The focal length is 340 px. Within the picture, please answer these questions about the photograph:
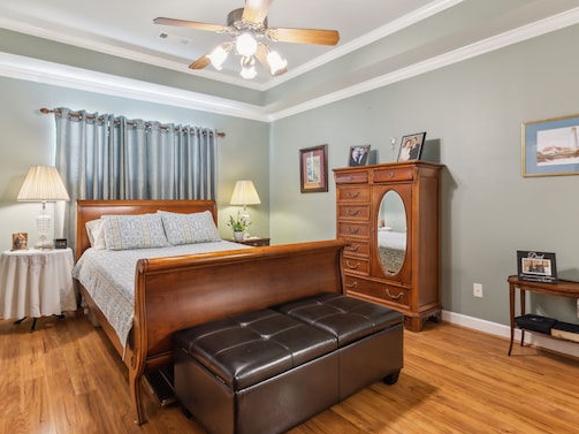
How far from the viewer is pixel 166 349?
1.94 meters

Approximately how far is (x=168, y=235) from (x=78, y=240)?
0.95 meters

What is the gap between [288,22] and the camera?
10.8 feet

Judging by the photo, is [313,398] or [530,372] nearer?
[313,398]

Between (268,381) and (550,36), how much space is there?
329 cm

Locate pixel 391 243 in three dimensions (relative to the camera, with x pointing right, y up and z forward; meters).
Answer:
(0.99, -0.26, 3.46)

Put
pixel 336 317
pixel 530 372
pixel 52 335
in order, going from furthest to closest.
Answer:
1. pixel 52 335
2. pixel 530 372
3. pixel 336 317

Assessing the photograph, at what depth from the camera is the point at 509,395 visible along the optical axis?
7.44 ft

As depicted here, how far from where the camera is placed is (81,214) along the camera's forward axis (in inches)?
143

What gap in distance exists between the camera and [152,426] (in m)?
1.86

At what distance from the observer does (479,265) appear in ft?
10.8

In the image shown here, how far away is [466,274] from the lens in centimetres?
339

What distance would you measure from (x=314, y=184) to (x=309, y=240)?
79 cm

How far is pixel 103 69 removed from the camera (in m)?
3.62

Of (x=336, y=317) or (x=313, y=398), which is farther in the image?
(x=336, y=317)

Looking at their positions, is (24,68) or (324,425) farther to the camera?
(24,68)

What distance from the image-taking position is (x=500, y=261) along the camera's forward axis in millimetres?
3175

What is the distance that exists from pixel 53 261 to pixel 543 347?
4.32m

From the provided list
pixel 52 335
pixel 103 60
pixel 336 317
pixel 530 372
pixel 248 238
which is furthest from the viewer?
pixel 248 238

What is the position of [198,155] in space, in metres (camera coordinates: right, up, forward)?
(-1.25, 0.84, 4.62)

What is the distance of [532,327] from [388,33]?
2820 millimetres

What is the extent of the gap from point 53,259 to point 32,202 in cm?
85

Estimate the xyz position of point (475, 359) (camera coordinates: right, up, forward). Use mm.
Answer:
(1407, -1081, 2742)
